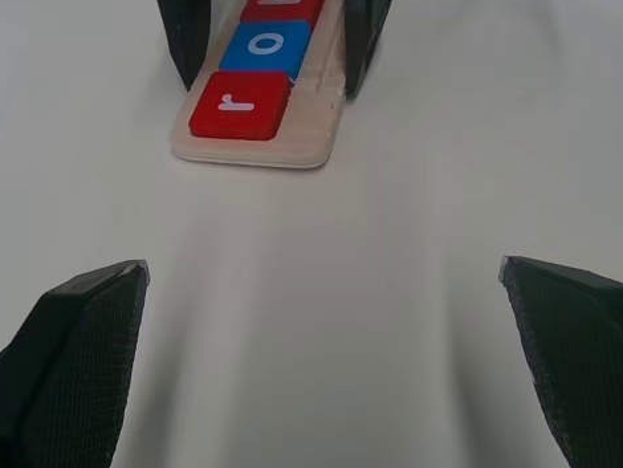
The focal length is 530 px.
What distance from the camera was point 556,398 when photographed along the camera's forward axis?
0.087 meters

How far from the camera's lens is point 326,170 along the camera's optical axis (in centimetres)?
19.2

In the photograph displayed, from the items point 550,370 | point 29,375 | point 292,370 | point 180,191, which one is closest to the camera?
point 29,375

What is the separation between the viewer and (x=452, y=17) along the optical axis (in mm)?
230

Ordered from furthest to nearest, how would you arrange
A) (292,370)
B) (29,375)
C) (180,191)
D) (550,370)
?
1. (180,191)
2. (292,370)
3. (550,370)
4. (29,375)

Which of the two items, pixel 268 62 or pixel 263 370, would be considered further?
pixel 268 62

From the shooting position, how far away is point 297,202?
18.6 cm

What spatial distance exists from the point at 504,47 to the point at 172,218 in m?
0.150

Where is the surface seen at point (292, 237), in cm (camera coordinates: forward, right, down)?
(17.7, -0.7, 0.1)

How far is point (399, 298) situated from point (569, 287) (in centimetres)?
8.0

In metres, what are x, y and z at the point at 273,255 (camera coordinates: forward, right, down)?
(0.174, -0.013, 0.007)

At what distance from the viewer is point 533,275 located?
0.306 ft

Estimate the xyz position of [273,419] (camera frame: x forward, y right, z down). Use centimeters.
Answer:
(14.5, -1.1, 5.2)

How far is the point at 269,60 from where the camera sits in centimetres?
20.9

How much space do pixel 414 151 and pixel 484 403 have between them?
90mm

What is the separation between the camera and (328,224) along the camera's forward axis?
0.179m

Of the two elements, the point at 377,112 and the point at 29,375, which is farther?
the point at 377,112

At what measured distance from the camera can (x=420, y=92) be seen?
206 mm

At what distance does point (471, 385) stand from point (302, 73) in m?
0.132

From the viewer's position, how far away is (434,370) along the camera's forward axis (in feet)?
0.486

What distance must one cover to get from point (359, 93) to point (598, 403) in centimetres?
15.8

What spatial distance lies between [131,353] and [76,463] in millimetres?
28

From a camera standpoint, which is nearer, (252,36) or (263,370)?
(263,370)
